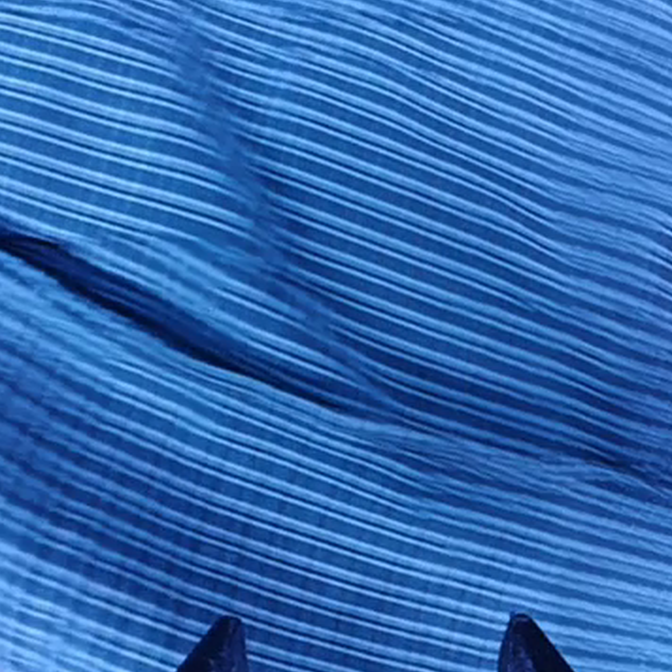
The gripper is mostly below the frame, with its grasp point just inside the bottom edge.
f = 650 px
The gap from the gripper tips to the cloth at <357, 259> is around 85 millimetres.
